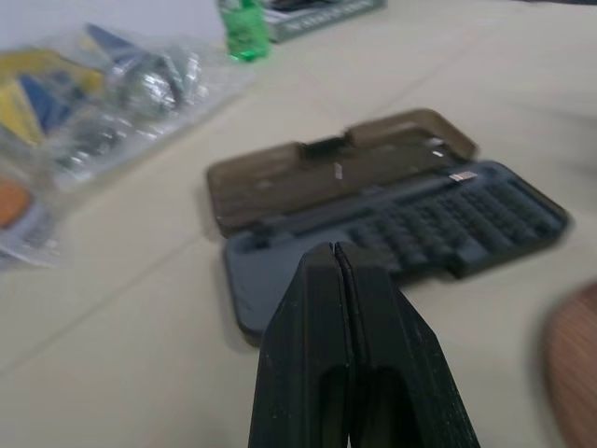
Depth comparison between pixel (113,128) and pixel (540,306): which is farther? pixel (113,128)
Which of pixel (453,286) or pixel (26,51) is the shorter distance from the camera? pixel (453,286)
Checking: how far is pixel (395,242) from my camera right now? 221 millimeters
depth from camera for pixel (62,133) 335 millimeters
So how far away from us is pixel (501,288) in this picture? 203 millimeters
